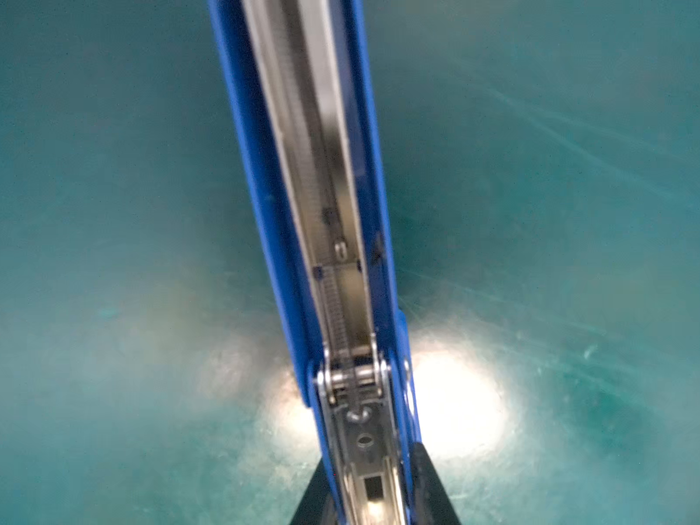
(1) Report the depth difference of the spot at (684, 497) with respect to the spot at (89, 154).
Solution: 2.3 cm.
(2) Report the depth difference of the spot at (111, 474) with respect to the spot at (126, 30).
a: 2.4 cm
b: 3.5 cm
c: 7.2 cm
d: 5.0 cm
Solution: b
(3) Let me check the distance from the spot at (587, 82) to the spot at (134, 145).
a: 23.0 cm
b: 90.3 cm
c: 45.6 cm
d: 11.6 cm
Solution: d
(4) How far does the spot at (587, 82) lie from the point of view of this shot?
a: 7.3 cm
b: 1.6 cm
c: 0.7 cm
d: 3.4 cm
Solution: a
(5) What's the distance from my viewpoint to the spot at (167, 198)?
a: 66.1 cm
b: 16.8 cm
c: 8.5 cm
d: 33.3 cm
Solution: c
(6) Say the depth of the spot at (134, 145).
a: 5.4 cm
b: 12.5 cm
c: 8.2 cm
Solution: c
